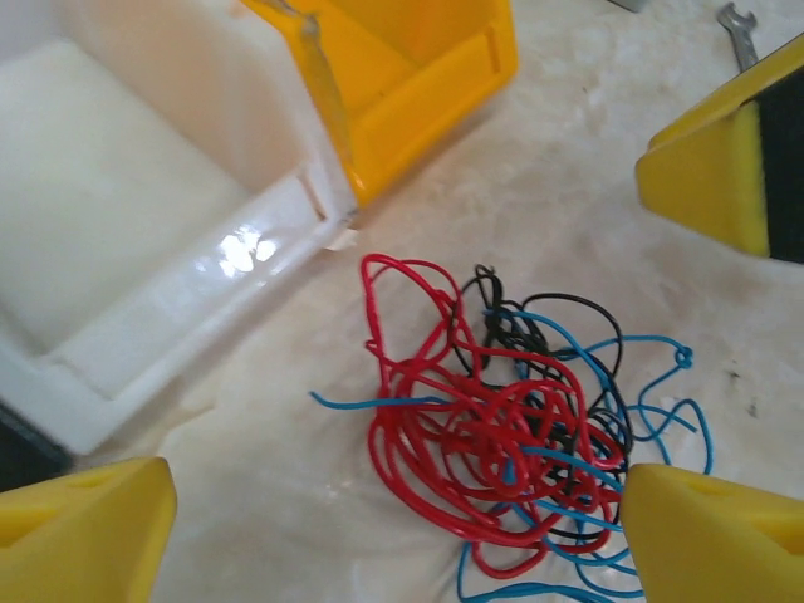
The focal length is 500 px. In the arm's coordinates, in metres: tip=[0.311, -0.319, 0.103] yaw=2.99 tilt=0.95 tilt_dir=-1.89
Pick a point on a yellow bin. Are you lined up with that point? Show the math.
Yellow bin: pixel (395, 69)
Where the gripper would land if it went straight down: (339, 517)
Error right in the picture: about 0.016 m
Error up in the picture: about 0.217 m
Picture right, in the arm's axes = (cos(yaw), sin(yaw)) = (cos(2.99), sin(2.99)) = (-0.989, 0.151)
Picture up, in the arm's axes = (-sin(yaw), cos(yaw)) = (-0.151, -0.989)
Move = error right * picture right + error up * picture up = 0.016 * (-0.989, 0.151) + 0.217 * (-0.151, -0.989) = (-0.049, -0.212) m
Goal = tip + move = (0.311, -0.319) + (-0.049, -0.212) = (0.262, -0.531) m
Distance to move = sqrt((-0.049)^2 + (-0.212)^2) = 0.218 m
Lined up (within 0.02 m)? 0.218 >= 0.02, so no
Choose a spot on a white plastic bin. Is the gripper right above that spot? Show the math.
White plastic bin: pixel (171, 175)
Where the gripper would land if it went straight down: (339, 517)
Error right in the picture: about -0.079 m
Error up in the picture: about 0.132 m
Picture right, in the arm's axes = (cos(yaw), sin(yaw)) = (cos(2.99), sin(2.99)) = (-0.989, 0.151)
Picture up, in the arm's axes = (-sin(yaw), cos(yaw)) = (-0.151, -0.989)
Move = error right * picture right + error up * picture up = -0.079 * (-0.989, 0.151) + 0.132 * (-0.151, -0.989) = (0.058, -0.142) m
Goal = tip + move = (0.311, -0.319) + (0.058, -0.142) = (0.369, -0.461) m
Distance to move = sqrt(0.058^2 + (-0.142)^2) = 0.153 m
Lined up (within 0.02 m)? 0.153 >= 0.02, so no
